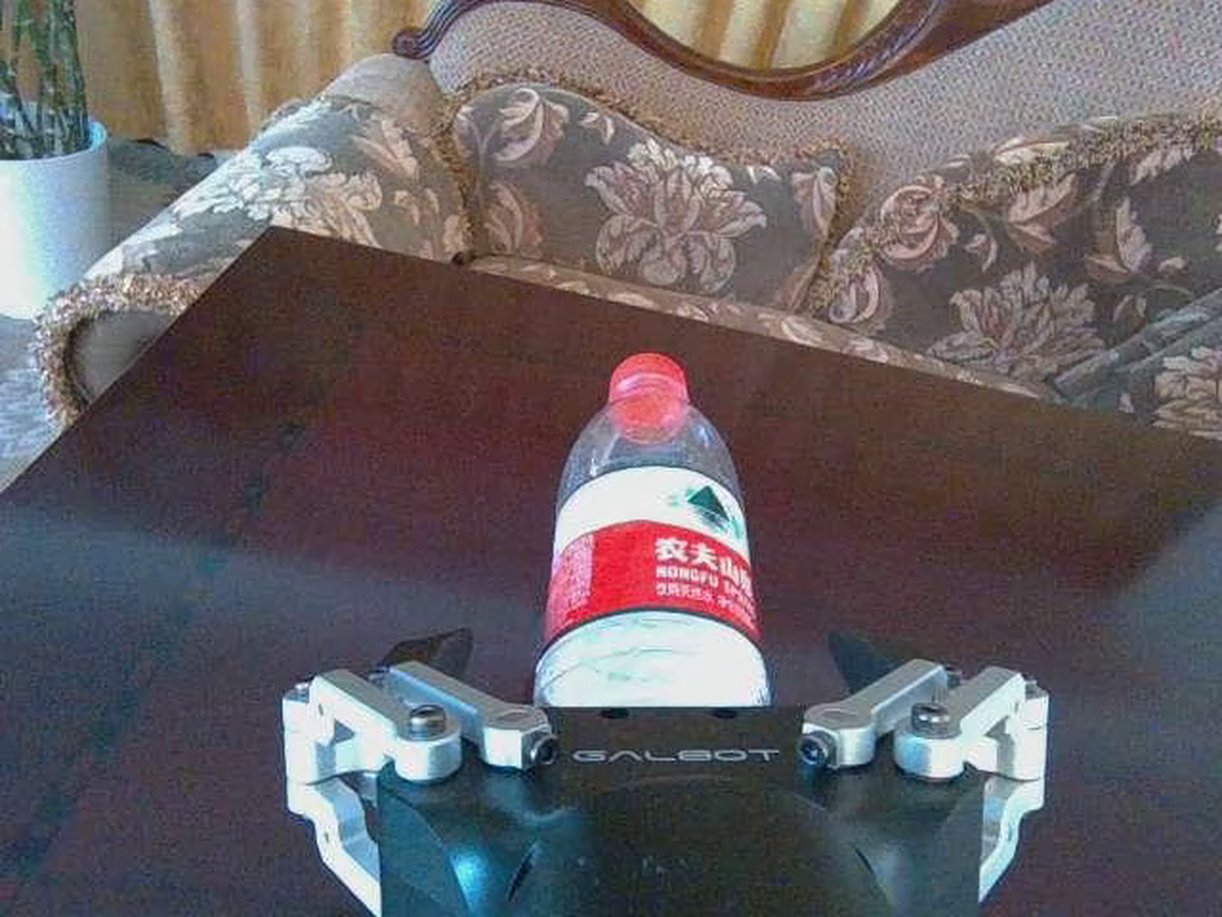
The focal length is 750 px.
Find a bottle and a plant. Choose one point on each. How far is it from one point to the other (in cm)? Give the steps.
Bottle: pixel (652, 625), depth ≈ 19.2 cm
Plant: pixel (44, 123), depth ≈ 139.7 cm
Gap in the image plane ≈ 127.6 cm
Depth gap = 139.7 - 19.2 = 120.5 cm
Total distance = sqrt(gap in the image plane^2 + depth gap^2) = sqrt(127.6^2 + 120.5^2) = 175.5 cm
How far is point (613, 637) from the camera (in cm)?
19.2
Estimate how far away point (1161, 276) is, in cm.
127.7
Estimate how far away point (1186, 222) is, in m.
1.237
